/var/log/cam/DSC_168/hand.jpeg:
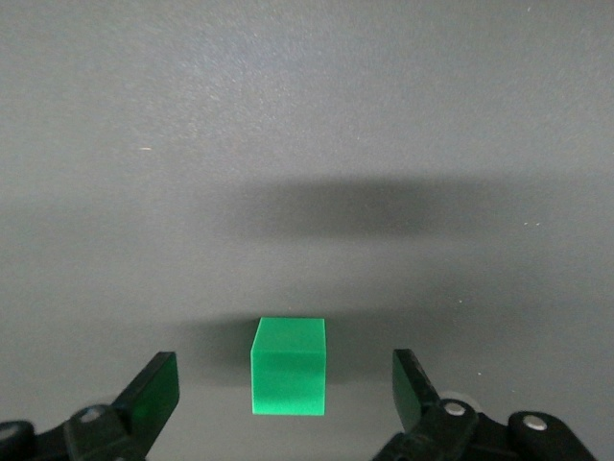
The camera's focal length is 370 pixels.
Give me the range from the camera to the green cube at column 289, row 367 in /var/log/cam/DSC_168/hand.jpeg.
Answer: 17.1 centimeters
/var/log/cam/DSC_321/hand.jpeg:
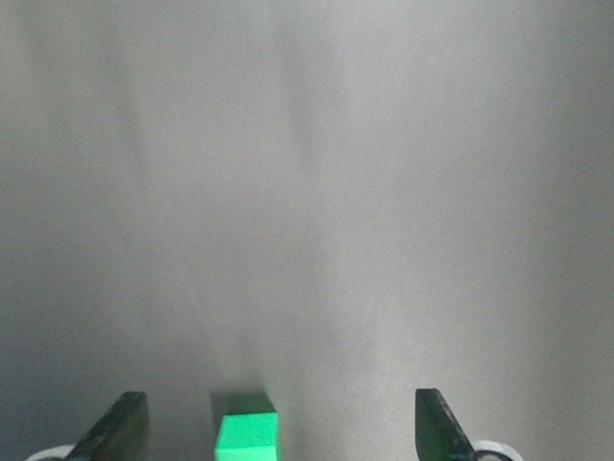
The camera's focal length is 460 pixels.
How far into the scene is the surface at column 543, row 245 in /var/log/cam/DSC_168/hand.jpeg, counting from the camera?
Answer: 19.1 centimeters
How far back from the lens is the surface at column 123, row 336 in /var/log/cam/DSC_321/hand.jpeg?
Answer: 28.8 centimeters
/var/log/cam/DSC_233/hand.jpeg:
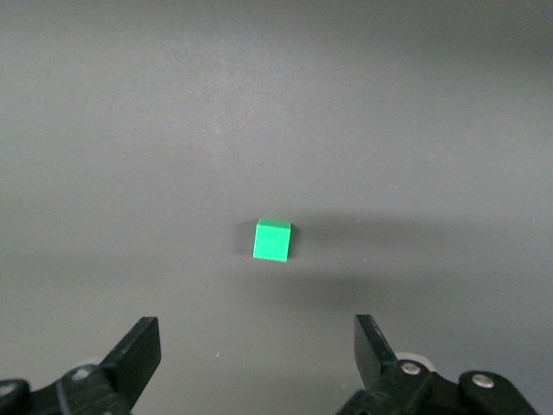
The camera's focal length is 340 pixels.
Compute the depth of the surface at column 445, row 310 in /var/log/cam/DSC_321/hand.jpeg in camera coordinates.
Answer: 28.1 centimeters
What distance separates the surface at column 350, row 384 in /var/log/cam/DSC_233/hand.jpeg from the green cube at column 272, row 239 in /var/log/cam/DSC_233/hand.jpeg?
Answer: 21.3 centimeters
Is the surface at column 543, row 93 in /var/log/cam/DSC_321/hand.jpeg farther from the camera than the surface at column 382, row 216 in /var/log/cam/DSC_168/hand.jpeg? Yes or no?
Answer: Yes
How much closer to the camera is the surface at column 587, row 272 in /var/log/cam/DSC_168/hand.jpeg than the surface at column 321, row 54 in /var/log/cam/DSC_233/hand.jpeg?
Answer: 15.2 centimeters
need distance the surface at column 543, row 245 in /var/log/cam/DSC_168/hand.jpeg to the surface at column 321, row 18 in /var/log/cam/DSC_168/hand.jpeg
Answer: 15.7 centimeters
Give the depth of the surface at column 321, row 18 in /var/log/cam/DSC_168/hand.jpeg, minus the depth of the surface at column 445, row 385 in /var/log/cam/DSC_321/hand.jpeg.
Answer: -12.2 centimeters
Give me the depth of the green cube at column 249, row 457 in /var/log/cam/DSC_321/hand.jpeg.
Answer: 25.3 centimeters
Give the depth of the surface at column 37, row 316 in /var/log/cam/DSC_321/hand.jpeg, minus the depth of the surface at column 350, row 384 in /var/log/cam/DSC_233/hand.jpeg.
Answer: -11.9 centimeters
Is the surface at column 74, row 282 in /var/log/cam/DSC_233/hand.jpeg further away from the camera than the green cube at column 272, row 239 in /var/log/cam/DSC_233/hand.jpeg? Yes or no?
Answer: Yes
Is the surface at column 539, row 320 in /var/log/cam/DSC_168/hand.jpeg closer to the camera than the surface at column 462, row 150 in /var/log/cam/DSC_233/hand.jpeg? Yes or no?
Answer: Yes
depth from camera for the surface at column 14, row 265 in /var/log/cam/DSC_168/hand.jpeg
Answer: 19.8 centimeters
